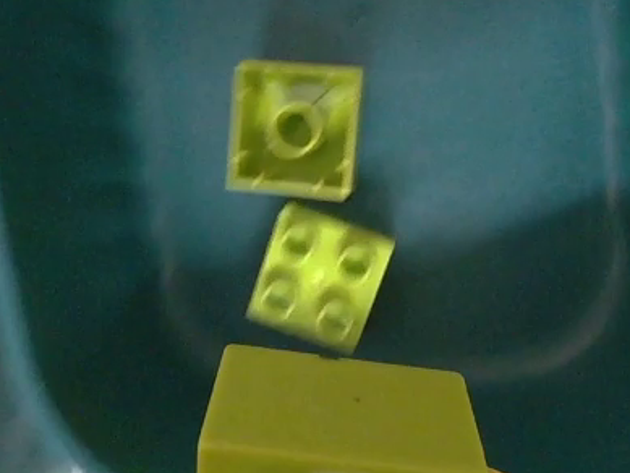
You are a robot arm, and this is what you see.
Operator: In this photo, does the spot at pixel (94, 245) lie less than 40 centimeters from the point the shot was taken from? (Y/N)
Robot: Y.
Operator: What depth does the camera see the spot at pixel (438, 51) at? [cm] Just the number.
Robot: 17.7
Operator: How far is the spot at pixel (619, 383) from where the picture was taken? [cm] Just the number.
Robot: 15.6
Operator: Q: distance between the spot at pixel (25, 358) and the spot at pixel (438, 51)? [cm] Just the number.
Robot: 13.2
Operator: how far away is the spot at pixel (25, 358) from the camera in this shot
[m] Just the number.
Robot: 0.137
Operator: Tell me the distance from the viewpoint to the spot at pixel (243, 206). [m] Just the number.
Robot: 0.190
